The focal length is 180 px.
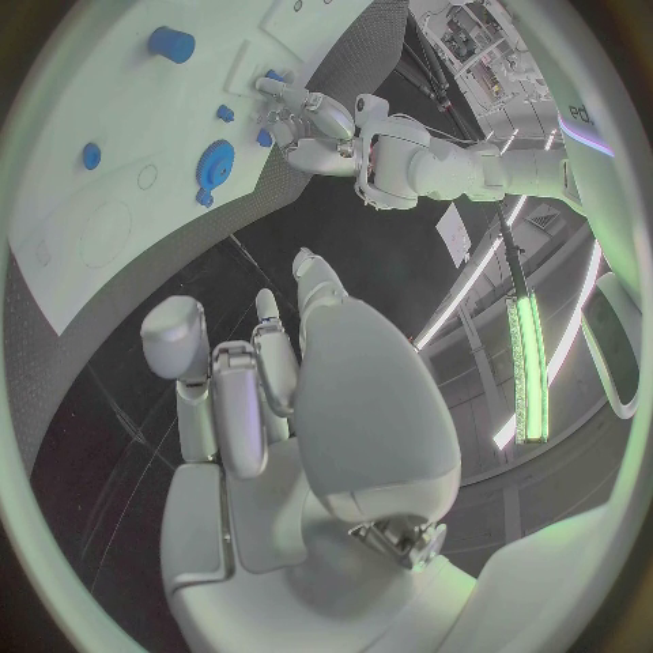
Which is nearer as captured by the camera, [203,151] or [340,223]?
[203,151]

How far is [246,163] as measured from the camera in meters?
0.260

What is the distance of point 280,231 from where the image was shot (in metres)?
0.961

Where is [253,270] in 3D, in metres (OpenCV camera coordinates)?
(-0.386, -0.258, 1.000)

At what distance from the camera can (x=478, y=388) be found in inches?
83.71

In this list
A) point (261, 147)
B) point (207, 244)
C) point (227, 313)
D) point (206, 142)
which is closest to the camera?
point (206, 142)

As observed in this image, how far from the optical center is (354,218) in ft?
3.113

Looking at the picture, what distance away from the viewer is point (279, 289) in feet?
3.485

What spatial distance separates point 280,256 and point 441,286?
1.060 metres

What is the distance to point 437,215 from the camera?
0.941 m

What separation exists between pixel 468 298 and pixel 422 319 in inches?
84.65

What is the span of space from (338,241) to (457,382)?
2.764 meters

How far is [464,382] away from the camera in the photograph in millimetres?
2320

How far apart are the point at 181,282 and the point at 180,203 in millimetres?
711

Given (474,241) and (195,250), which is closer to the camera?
(195,250)

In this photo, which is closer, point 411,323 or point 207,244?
point 207,244

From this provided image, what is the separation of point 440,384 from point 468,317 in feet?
3.071

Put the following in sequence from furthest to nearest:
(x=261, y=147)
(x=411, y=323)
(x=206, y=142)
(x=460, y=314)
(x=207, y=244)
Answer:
1. (x=460, y=314)
2. (x=411, y=323)
3. (x=207, y=244)
4. (x=261, y=147)
5. (x=206, y=142)

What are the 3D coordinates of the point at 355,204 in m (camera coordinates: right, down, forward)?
(0.194, -0.538, 0.923)

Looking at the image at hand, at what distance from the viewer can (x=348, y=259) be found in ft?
3.366

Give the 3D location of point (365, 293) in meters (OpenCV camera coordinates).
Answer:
(0.272, -0.160, 1.093)

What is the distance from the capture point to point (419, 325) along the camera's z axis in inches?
46.11

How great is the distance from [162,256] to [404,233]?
3.700 feet
